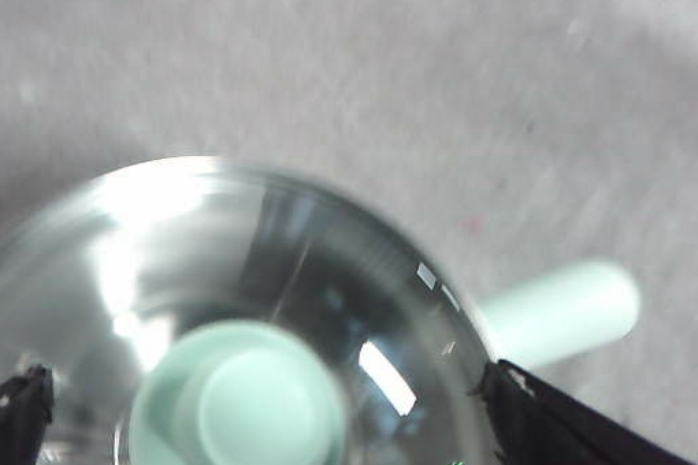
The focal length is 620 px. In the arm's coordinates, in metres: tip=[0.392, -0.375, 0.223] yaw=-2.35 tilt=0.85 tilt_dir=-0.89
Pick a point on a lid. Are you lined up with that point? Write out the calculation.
Lid: at (267, 365)
Spot straight below the gripper: (273, 385)
Offset right in the picture ≈ -0.001 m
Offset up in the picture ≈ 0.004 m
Picture right, in the arm's axes = (cos(yaw), sin(yaw)) = (cos(-2.35), sin(-2.35)) = (-0.703, -0.711)
Picture up, in the arm's axes = (-sin(yaw), cos(yaw)) = (0.711, -0.703)
Move = offset right × picture right + offset up × picture up = -0.001 × (-0.703, -0.711) + 0.004 × (0.711, -0.703) = (0.004, -0.002) m
Target = tip + move = (0.392, -0.375) + (0.004, -0.002) = (0.396, -0.377) m
Length of the move = √(0.004² + (-0.002)²) = 0.004 m
Lined up (within 0.02 m)? 0.004 < 0.02, so yes
